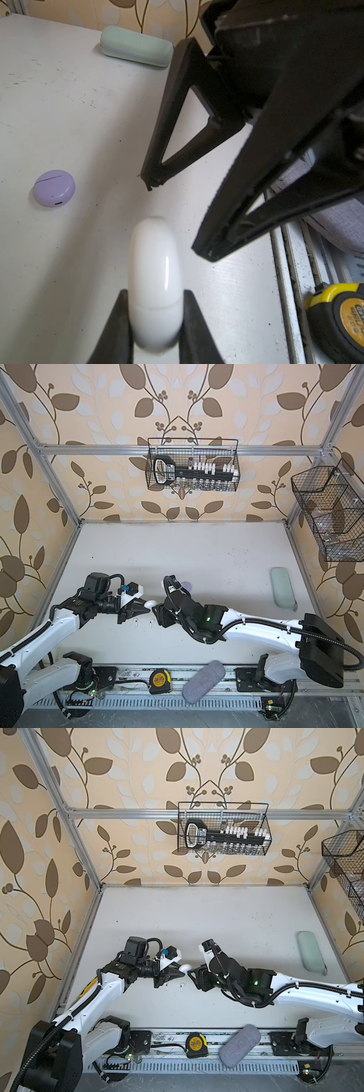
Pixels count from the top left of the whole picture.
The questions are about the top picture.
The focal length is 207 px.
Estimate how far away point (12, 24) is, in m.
0.58
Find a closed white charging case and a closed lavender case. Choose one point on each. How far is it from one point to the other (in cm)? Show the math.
Closed white charging case: at (156, 281), depth ≈ 7.1 cm
Closed lavender case: at (54, 188), depth ≈ 26.3 cm
Difference across the image ≈ 13.3 cm
Depth difference = 26.3 - 7.1 = 19.2 cm
Total distance = √(difference across the image² + depth difference²) = √(13.3² + 19.2²) = 23.4 cm
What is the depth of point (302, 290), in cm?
23.9
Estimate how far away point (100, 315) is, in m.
0.21
